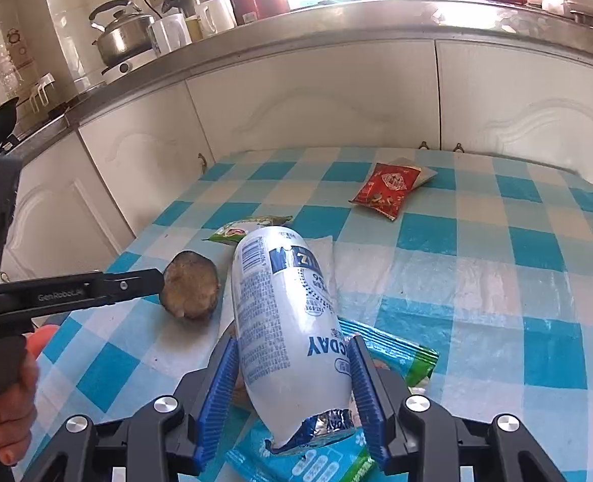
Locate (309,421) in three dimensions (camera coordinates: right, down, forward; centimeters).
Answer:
(0.4, 5.5, 8.4)

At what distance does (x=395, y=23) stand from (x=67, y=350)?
0.521 m

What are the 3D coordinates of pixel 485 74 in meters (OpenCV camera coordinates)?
(0.244, -0.224, 0.308)

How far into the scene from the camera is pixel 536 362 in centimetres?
14.9

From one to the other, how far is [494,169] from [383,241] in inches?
8.40

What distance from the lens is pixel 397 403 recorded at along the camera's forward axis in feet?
0.247

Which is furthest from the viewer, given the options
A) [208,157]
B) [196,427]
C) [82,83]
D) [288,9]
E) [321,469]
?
[82,83]

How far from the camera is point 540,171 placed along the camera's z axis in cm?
32.0

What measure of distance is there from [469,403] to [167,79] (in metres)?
0.605

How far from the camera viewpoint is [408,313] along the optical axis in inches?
8.21

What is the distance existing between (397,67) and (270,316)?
38.5cm

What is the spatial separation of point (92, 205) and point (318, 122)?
657mm

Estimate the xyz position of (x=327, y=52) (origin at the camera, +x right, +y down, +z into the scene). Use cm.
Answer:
(4.2, -26.1, 37.2)

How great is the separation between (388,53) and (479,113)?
0.483 feet

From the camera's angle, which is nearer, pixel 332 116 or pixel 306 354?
pixel 306 354

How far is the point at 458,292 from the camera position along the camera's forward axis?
0.212 meters

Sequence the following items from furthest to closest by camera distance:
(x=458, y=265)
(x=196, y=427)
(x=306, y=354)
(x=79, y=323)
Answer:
(x=79, y=323) → (x=458, y=265) → (x=306, y=354) → (x=196, y=427)

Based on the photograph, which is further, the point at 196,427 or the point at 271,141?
the point at 271,141

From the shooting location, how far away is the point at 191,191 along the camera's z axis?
17.84 inches

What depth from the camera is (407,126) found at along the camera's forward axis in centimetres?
40.6

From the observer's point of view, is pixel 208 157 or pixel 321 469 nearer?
pixel 321 469

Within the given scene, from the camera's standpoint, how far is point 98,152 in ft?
2.203

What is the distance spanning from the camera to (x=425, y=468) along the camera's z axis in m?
0.048
